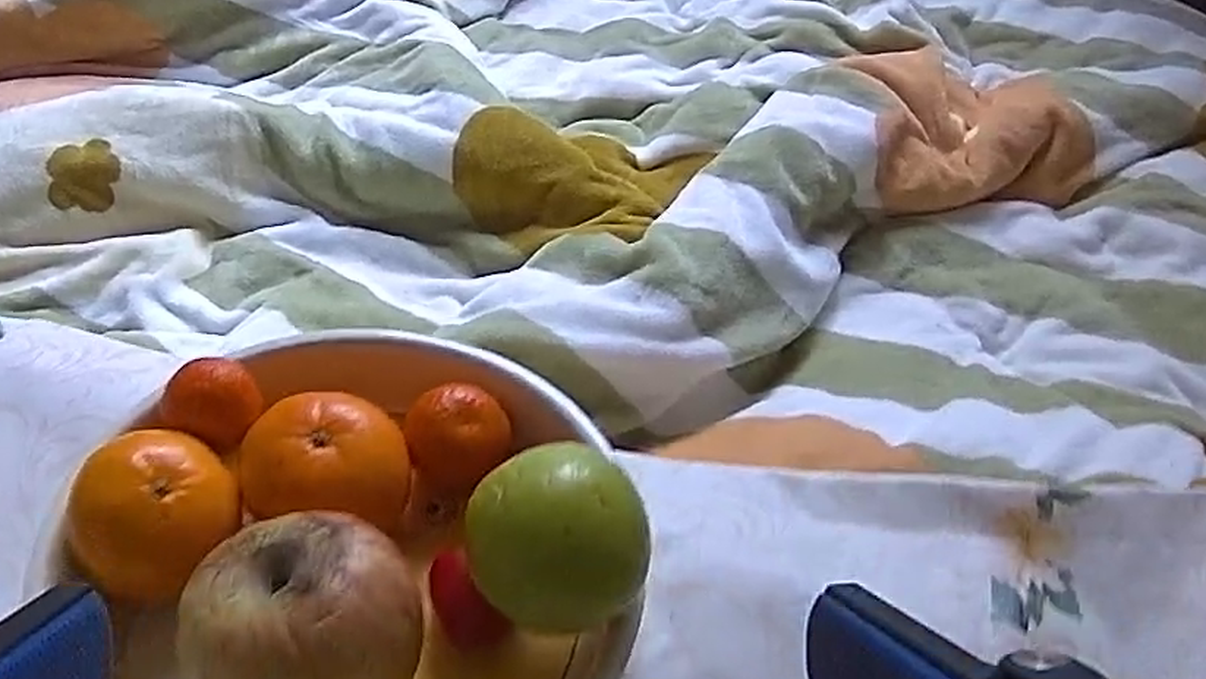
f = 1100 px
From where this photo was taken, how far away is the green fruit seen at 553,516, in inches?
11.5 in

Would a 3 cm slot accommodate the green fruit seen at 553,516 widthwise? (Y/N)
N

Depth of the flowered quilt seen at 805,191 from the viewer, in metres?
0.713 m

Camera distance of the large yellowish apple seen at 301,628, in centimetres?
27.6 cm

